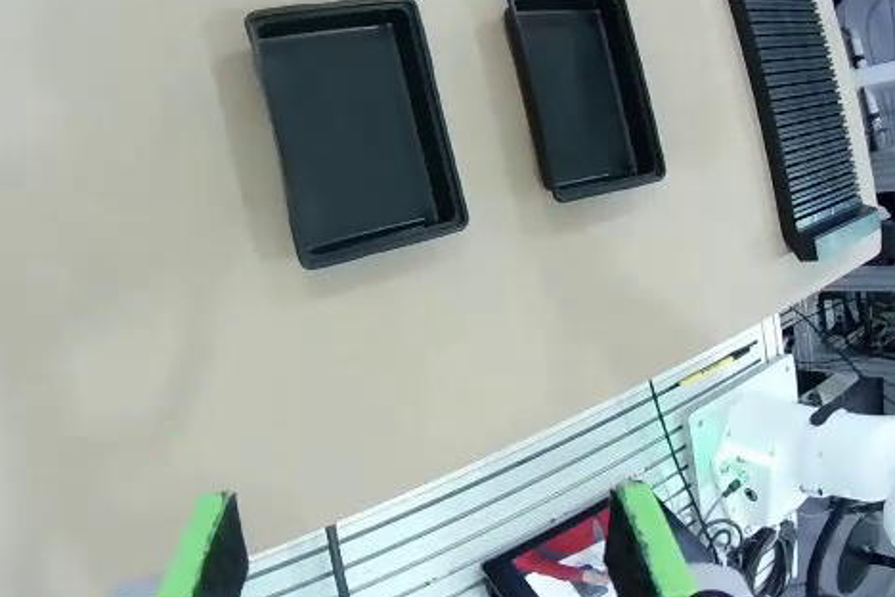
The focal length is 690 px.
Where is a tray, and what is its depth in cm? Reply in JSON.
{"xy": [345, 67], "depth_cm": 51.5}
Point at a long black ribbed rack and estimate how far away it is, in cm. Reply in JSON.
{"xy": [827, 217], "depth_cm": 75.7}
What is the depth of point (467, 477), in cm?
72.9
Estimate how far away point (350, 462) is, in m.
0.526
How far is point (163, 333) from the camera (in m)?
0.462
